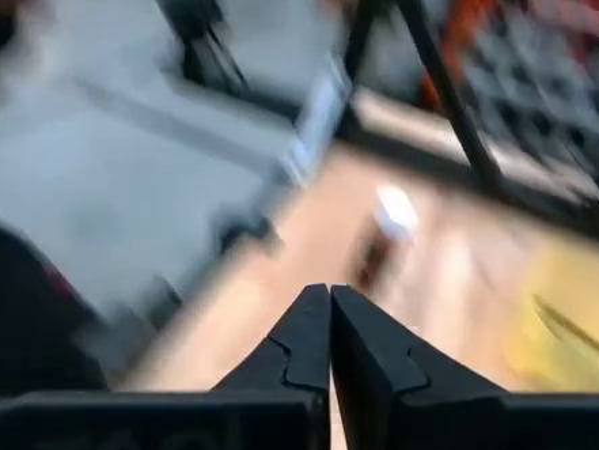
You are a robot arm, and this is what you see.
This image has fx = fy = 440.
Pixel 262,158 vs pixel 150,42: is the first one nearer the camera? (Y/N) Y
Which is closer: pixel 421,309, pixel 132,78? Pixel 421,309
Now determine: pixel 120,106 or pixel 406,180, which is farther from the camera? Pixel 120,106
